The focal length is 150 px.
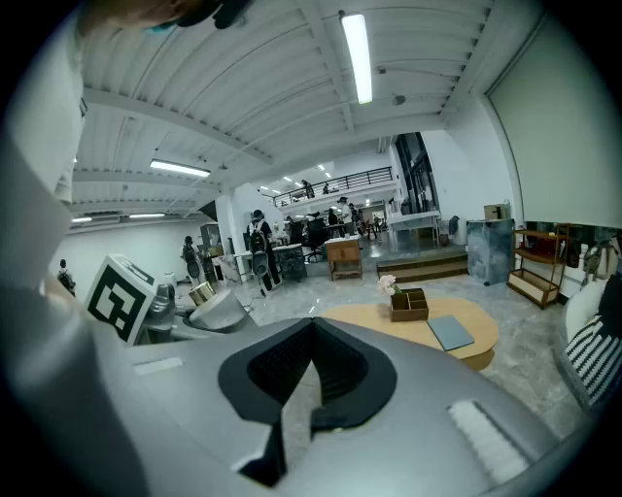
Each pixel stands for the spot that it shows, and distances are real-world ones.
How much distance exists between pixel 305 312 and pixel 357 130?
10.217ft

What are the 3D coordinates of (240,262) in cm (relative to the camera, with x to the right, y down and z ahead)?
(-193.6, 41.8, 369.0)

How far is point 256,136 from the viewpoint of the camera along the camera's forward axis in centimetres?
210.2

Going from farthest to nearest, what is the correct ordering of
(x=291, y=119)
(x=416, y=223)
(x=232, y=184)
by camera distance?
(x=232, y=184) → (x=416, y=223) → (x=291, y=119)

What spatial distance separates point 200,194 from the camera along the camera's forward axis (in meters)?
3.803

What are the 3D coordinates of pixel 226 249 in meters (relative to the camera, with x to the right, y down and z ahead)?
(-2.635, 0.091, 4.136)

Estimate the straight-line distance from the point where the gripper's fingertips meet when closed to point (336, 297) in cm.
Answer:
205.1

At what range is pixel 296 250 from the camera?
10.760ft

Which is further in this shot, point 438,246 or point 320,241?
point 320,241

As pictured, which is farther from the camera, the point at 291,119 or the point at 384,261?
the point at 384,261

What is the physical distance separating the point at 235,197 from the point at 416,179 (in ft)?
19.220

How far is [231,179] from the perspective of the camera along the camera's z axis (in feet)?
11.299

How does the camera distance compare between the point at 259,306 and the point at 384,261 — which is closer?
the point at 259,306

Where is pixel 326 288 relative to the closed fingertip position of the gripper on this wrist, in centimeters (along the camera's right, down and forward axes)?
(22.5, 64.4, 228.2)

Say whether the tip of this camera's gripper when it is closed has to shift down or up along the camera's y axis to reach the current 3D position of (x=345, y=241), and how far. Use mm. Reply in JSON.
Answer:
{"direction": "up", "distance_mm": 152}

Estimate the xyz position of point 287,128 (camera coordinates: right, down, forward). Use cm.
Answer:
(-44.0, -202.7, 209.5)

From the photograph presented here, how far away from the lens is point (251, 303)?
88.77 inches

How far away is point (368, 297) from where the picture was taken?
1812 mm

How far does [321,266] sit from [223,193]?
3.346 metres

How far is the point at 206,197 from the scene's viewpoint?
156.36 inches

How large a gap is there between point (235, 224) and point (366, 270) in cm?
343.6

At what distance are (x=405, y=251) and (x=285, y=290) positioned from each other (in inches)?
94.49

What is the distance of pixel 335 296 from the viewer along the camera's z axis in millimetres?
2039

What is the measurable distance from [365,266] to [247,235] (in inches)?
126.96

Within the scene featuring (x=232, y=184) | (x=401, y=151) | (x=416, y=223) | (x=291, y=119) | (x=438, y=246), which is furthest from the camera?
(x=401, y=151)

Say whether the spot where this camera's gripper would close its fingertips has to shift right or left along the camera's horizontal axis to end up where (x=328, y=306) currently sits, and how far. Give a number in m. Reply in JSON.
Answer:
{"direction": "right", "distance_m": 0.200}

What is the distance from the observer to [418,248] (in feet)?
8.507
